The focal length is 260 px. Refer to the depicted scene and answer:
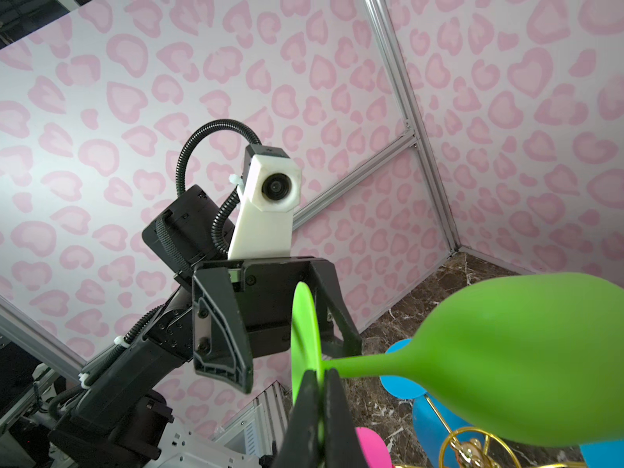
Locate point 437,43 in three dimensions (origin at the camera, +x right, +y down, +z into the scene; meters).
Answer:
(0.277, -0.393, 0.572)

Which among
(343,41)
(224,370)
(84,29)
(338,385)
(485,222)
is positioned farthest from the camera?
(485,222)

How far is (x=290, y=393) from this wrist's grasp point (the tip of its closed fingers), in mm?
795

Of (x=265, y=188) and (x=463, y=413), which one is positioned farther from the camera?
(x=265, y=188)

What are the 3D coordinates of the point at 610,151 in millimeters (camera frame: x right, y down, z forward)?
(485, -125, 413)

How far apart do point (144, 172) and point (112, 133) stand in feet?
0.293

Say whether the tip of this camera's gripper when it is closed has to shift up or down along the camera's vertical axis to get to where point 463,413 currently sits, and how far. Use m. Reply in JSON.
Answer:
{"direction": "down", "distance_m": 0.018}

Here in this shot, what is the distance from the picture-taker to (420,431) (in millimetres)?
343

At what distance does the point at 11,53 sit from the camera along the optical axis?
0.487 metres

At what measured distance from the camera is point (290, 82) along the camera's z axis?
63.8 cm

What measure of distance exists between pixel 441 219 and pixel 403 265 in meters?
0.189

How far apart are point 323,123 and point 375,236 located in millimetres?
355

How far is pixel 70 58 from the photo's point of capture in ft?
1.682

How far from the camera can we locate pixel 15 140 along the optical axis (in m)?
0.517

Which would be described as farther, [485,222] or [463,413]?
[485,222]

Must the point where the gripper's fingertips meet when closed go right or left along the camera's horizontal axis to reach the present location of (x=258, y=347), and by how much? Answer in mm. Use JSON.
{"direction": "left", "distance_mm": 42}

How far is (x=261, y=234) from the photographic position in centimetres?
20.1

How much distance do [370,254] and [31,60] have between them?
85.7 cm

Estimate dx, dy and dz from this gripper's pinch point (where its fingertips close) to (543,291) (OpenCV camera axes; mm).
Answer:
(99, -28, 16)

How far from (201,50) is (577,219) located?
0.846 meters

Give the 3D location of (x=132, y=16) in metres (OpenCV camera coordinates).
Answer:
(-0.351, -0.400, 0.525)

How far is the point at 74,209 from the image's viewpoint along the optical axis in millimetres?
570

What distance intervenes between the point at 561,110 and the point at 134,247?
2.929 feet

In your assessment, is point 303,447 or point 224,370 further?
point 224,370

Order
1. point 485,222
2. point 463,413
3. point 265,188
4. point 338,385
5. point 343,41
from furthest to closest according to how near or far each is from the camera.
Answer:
point 485,222
point 343,41
point 265,188
point 463,413
point 338,385

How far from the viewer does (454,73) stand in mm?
575

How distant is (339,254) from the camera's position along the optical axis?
2.614 ft
